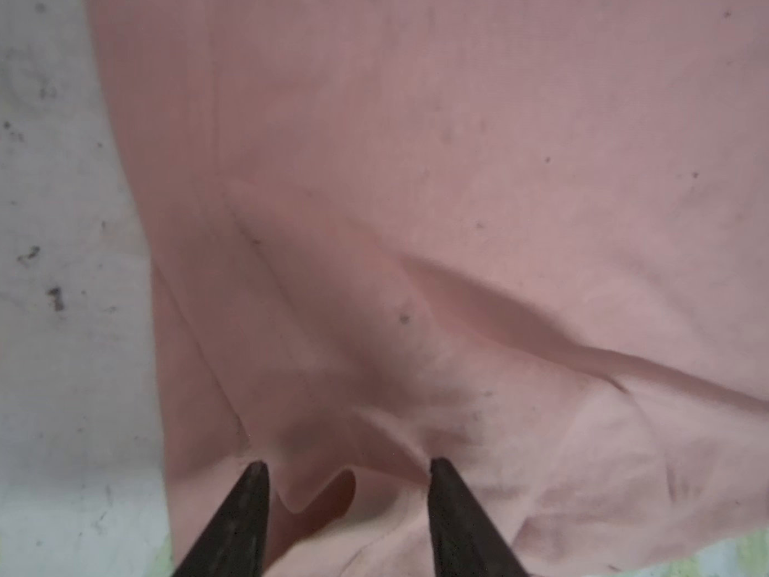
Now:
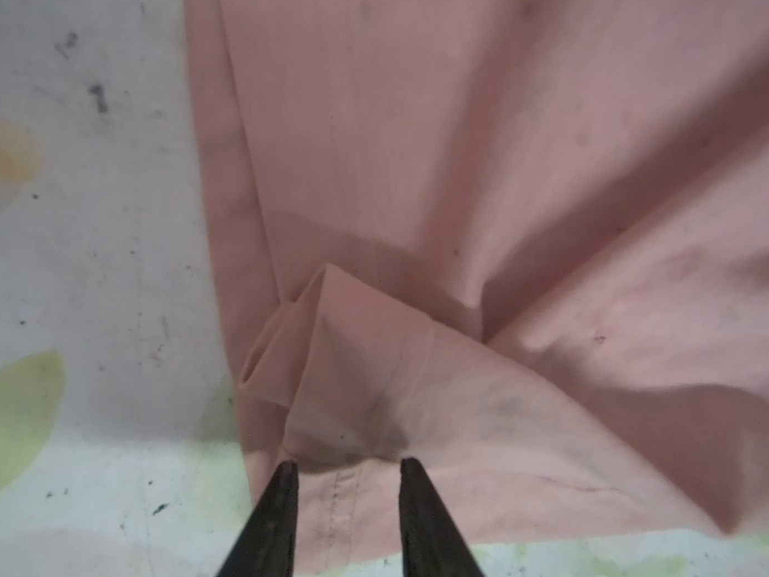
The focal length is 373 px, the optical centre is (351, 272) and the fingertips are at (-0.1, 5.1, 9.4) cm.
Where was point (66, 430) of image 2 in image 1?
out of view
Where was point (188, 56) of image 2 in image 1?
[147, 261]
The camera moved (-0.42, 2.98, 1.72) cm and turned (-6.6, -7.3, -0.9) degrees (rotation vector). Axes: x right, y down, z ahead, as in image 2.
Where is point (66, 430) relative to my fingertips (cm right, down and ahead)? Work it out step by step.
Match in image 1: out of view, so can't triangulate
Estimated depth ≈ 10.0 cm
Right of the camera ≈ -7.6 cm
Down from the camera ≈ 4.0 cm
From the fingertips = (right, down, depth) − fingertips = (-7.6, 4.0, 10.0) − (-0.1, 5.1, 9.4) = (-7.5, -1.1, 0.6) cm
Would the fingertips close on that exact spot? no
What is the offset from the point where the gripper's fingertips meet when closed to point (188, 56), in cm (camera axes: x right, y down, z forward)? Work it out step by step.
Match in image 1: (147, 261)
Lens distortion: small, but non-square pixels can throw off triangulation
Estimated depth ≈ 8.1 cm
Right of the camera ≈ -3.5 cm
Down from the camera ≈ -4.4 cm
From the fingertips = (right, down, depth) − fingertips = (-3.5, -4.4, 8.1) − (-0.1, 5.1, 9.4) = (-3.4, -9.5, -1.3) cm
Would the fingertips close on that exact spot? no
